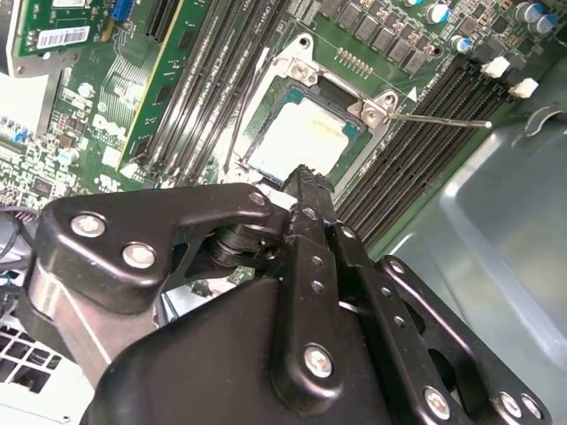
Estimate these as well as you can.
Between the spot at pixel <307, 82> and the spot at pixel <336, 256>, the lens is nearest to the spot at pixel <336, 256>.
The spot at pixel <310, 289> lies at roughly 7.9 cm from the camera.
Seen from the camera, the spot at pixel <505, 205> lies at a depth of 17.6 cm.
The spot at pixel <359, 307> is at a depth of 9.2 cm.
The spot at pixel <242, 303> lies at roughly 7.4 cm from the camera.
